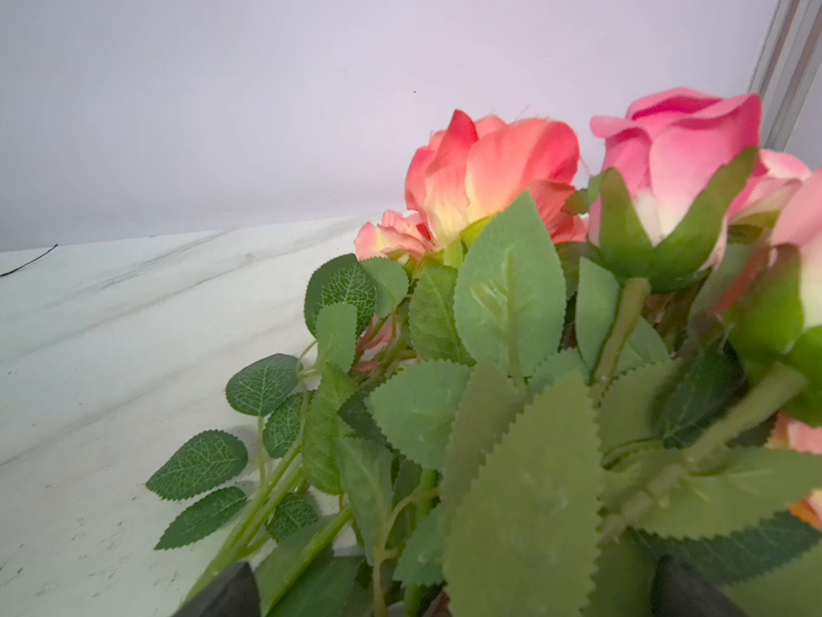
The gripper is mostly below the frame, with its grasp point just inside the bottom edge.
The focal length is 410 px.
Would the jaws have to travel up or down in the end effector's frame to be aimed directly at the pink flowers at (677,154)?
Up
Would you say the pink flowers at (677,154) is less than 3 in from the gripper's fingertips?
No
